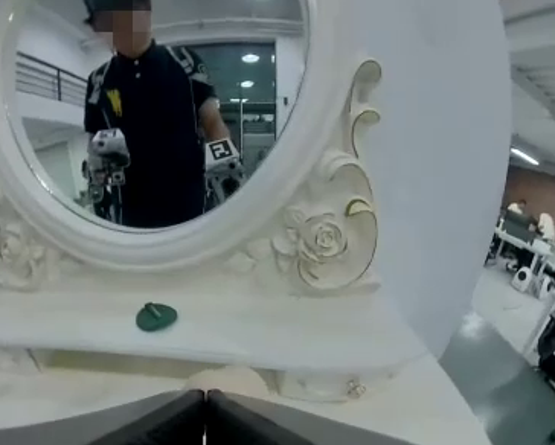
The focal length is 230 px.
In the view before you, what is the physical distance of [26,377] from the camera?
162 millimetres

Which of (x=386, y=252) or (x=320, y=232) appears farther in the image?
(x=386, y=252)

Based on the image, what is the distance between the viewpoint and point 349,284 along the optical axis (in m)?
0.346

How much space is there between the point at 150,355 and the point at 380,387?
0.300 m

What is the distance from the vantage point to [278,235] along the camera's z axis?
31.7cm

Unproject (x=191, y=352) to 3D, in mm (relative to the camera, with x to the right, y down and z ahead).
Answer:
(-88, 140, 208)

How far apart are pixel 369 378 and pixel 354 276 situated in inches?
5.66

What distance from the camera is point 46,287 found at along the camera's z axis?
257mm

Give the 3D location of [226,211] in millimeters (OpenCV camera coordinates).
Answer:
(-61, -15, 282)

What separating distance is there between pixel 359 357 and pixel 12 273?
1.868 feet

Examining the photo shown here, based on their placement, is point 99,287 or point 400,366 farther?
point 99,287

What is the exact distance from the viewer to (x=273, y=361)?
0.707ft

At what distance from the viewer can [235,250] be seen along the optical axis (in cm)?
30.9

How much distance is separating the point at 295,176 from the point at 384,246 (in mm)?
173

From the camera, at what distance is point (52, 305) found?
232 mm

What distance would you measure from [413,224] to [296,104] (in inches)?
9.71

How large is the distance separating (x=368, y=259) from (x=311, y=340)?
14.8 cm

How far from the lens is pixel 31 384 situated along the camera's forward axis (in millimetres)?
155

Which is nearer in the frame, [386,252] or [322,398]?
[322,398]

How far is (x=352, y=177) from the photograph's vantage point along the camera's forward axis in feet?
1.015

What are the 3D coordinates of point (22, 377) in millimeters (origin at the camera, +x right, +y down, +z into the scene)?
(-388, 226, 157)
